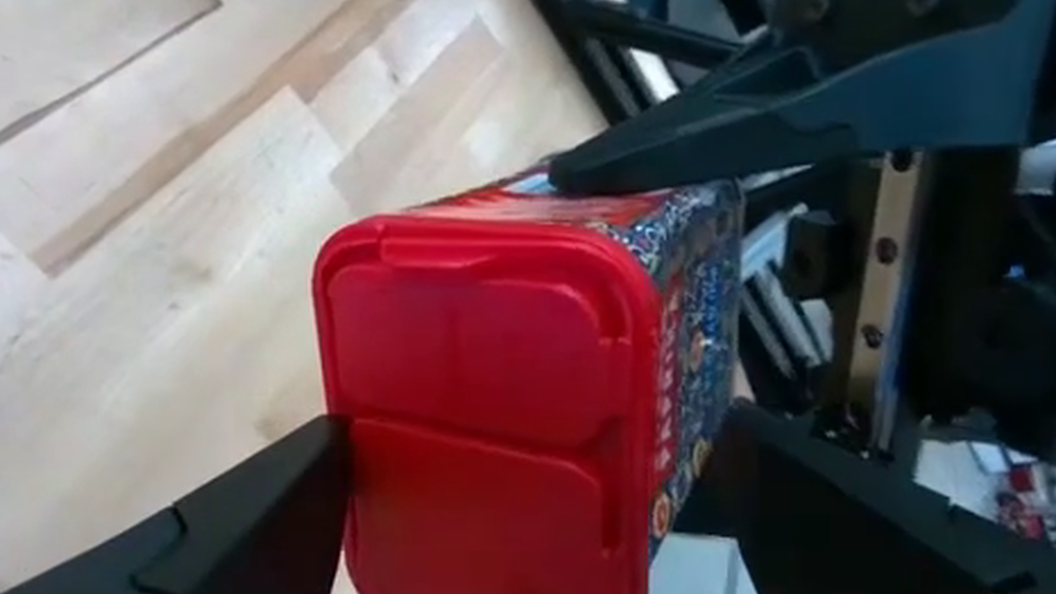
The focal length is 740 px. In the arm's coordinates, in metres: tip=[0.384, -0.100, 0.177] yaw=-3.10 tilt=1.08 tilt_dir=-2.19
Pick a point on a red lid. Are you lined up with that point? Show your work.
Red lid: at (479, 468)
Going straight down, the gripper lands at: (540, 441)
Gap right in the image ≈ -0.016 m
Gap up in the image ≈ -0.006 m
Image right, in the arm's axes = (cos(yaw), sin(yaw)) = (cos(-3.10), sin(-3.10)) = (-0.999, -0.042)
Image up, in the arm's axes = (-sin(yaw), cos(yaw)) = (0.042, -0.999)
Move = gap right * image right + gap up * image up = -0.016 * (-0.999, -0.042) + (-0.006) * (0.042, -0.999) = (0.016, 0.007) m
Target = tip + move = (0.384, -0.100) + (0.016, 0.007) = (0.400, -0.093) m
Distance to move = sqrt(0.016^2 + 0.007^2) = 0.017 m
Lined up (within 0.02 m)? 0.017 < 0.02, so yes
